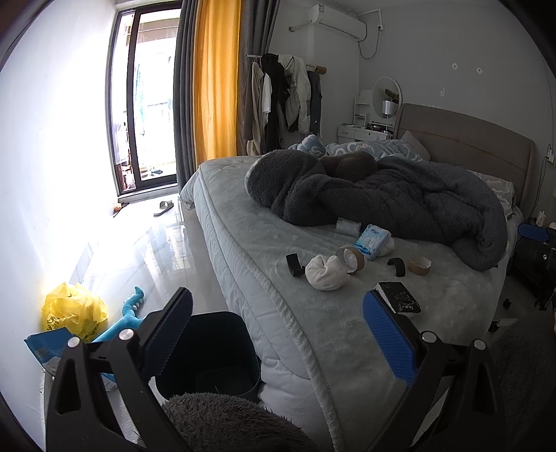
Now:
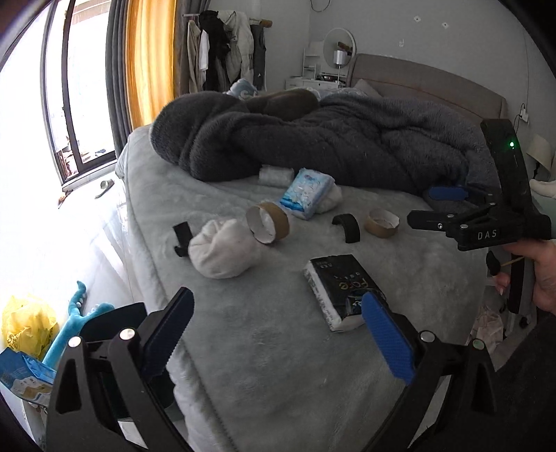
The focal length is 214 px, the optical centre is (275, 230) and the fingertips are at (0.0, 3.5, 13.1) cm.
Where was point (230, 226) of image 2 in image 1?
[333, 259]
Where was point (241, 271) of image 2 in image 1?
[338, 287]
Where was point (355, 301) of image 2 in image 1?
[403, 305]
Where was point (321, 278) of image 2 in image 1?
[385, 292]
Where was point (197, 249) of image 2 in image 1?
[314, 271]
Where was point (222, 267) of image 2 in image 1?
[331, 282]
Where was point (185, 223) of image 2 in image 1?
[294, 254]
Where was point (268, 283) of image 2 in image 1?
[352, 296]
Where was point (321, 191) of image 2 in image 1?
[382, 241]
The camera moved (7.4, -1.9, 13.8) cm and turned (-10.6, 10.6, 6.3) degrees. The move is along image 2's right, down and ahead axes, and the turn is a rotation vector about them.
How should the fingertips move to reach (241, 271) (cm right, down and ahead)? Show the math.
Same point in image 1: (338, 287)
Lens distortion: too large to triangulate
Depth ~ 19.3 cm
Right of the camera ~ -3.2 cm
Down from the camera ~ 3.8 cm
Offset = (right, down, depth) - fingertips = (-3.2, 3.8, 19.3) - (0.0, 3.5, 13.1) = (-3.2, 0.3, 6.2) cm
Between the fingers? no
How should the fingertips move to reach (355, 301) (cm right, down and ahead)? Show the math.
Same point in image 1: (403, 305)
Lens distortion: too large to triangulate
Depth ~ 15.8 cm
Right of the camera ~ 6.4 cm
Down from the camera ~ 5.8 cm
Offset = (right, down, depth) - fingertips = (6.4, 5.8, 15.8) - (0.0, 3.5, 13.1) = (6.4, 2.3, 2.7) cm
Between the fingers? no
